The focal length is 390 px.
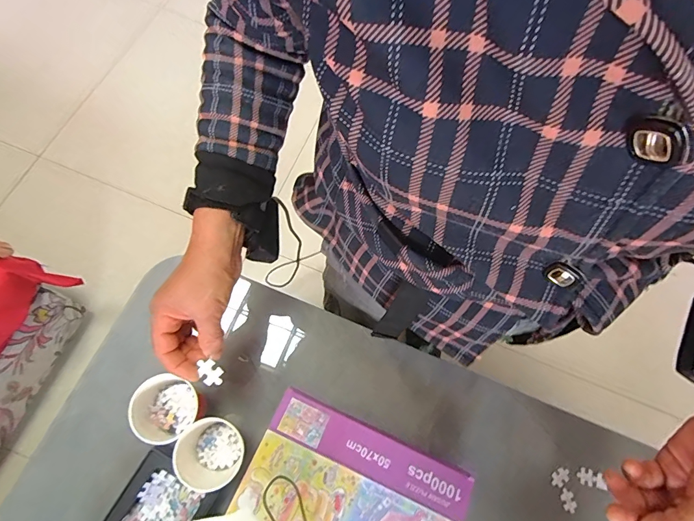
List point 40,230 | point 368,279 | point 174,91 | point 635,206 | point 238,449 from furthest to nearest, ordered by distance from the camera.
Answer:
point 174,91, point 40,230, point 238,449, point 368,279, point 635,206

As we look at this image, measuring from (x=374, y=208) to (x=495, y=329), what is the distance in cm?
17.8

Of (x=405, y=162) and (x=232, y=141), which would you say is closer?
(x=405, y=162)

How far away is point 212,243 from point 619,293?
33.5cm

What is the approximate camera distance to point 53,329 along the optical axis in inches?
38.60

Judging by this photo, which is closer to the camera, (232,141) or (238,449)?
(232,141)

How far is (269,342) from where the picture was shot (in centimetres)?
54.9

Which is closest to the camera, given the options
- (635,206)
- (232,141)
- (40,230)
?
(635,206)

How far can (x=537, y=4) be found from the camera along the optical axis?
134 millimetres

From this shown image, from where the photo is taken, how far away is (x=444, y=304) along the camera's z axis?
36.8 cm

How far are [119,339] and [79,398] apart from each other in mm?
82

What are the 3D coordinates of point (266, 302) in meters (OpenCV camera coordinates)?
(-0.115, 0.060, 0.551)

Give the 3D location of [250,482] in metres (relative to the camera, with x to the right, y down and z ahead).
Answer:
(-0.110, 0.255, 0.443)

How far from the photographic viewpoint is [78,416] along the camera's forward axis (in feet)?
1.60

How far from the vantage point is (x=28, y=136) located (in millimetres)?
1303

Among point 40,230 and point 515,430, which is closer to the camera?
point 515,430

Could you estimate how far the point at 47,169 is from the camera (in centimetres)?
129.8

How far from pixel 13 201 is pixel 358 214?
140.2cm

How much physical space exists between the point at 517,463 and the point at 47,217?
4.755 feet

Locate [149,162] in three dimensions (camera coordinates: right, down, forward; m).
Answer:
(-0.807, -0.399, 1.582)

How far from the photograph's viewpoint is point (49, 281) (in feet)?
2.99

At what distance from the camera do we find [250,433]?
1.654 ft

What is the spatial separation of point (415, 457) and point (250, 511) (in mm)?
202
